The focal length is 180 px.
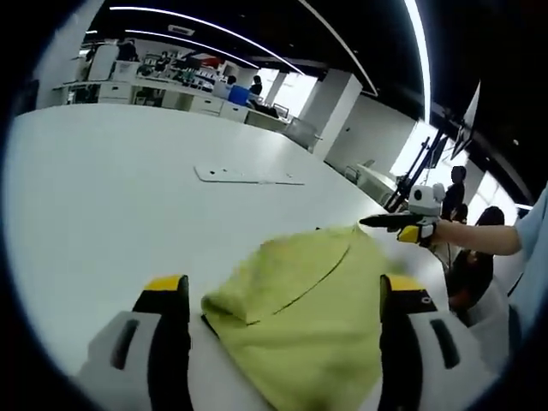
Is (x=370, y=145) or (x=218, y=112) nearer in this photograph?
(x=218, y=112)

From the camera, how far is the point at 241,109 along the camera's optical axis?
6.827 ft

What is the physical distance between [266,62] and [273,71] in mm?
508

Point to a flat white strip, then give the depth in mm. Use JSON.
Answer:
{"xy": [248, 175], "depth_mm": 383}

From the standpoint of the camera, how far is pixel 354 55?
2435mm

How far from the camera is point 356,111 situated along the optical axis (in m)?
4.482

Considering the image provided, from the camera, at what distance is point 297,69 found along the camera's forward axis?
15.702ft

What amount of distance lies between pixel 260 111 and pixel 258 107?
0.082m

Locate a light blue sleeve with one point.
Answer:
(527,233)

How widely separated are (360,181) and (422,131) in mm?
3076

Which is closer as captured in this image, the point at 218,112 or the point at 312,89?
the point at 218,112

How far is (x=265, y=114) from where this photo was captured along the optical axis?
8.076 ft

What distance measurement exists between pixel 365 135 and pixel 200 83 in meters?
5.073

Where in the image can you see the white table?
[103,188]

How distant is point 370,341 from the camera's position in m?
0.149

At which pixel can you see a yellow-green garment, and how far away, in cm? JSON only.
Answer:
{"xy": [300, 308], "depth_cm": 16.5}

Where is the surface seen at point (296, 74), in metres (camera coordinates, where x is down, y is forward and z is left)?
(-4.374, 5.052, -0.488)

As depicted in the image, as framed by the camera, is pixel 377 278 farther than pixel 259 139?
No

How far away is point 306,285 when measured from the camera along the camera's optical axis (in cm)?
19.4

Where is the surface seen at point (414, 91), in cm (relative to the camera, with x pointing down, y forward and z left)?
(-237.0, 252.0, -283.4)

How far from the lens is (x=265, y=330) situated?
0.128 metres
